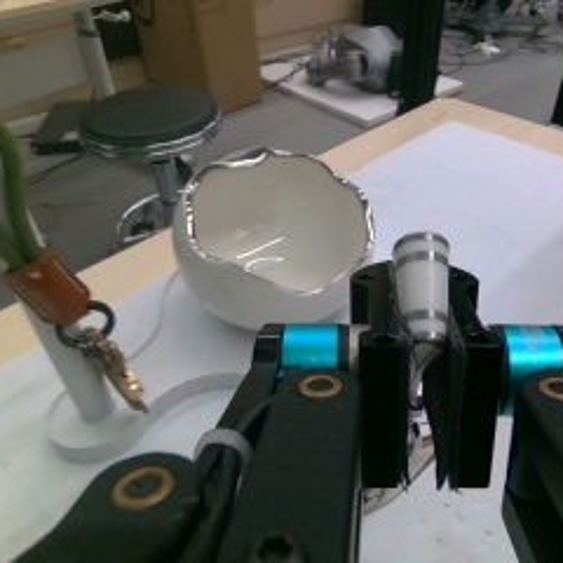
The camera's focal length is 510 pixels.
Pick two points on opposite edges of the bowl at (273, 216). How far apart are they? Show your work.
Real span ≈ 13.1 cm
Edges: (174, 246), (372, 226)
Span in the image = √((372 - 174)² + (246 - 226)²) = 199 px
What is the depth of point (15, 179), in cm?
20.4
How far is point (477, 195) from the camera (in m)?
0.538
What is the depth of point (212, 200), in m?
0.344
